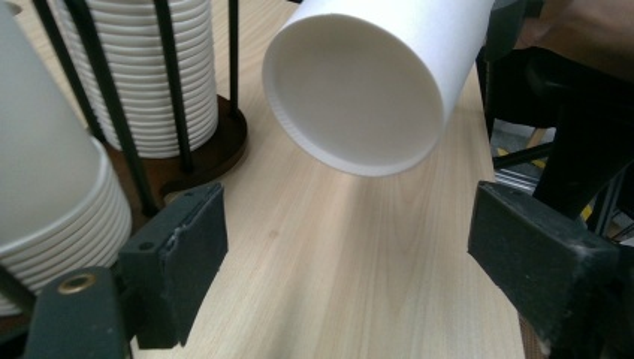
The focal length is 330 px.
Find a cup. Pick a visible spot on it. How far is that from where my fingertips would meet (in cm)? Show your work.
Where the fingertips would meet: at (345, 201), depth ≈ 11.4 cm
Cup: at (374, 77), depth ≈ 8.6 cm
Forward = object depth − fingertip depth = 8.6 − 11.4 = -2.8 cm
Right of the fingertips ≈ 0.6 cm
Down from the fingertips ≈ -3.5 cm
Total distance = √(forward² + right² + down²) = √((-2.8)² + 0.6² + (-3.5)²) = 4.5 cm
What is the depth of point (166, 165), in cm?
20.7
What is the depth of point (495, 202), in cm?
8.3
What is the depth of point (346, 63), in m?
0.086
